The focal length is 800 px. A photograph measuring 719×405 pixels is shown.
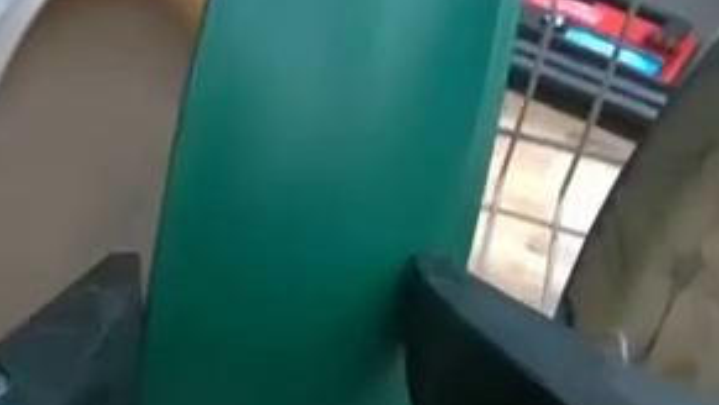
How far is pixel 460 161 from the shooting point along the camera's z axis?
0.347ft

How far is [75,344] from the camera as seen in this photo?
0.241ft

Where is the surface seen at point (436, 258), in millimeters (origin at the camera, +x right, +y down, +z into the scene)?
(9, 7, 106)

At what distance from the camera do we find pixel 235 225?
89mm

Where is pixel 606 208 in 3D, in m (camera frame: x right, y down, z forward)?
(0.085, 0.001, 0.304)

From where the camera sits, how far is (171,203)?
8.9 centimetres

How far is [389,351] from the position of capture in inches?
4.13

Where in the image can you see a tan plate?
[65,181]

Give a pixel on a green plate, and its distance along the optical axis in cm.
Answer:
(339, 82), 8.9 cm

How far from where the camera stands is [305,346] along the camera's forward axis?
0.312 feet

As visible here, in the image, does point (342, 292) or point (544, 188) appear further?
point (544, 188)

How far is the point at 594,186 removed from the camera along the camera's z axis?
402 millimetres

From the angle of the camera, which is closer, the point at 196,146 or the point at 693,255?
the point at 196,146

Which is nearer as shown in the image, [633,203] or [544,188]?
[633,203]

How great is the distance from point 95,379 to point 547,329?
0.045m

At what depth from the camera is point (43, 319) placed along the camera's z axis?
0.258 feet

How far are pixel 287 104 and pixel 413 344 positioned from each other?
35 mm

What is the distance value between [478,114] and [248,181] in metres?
0.034
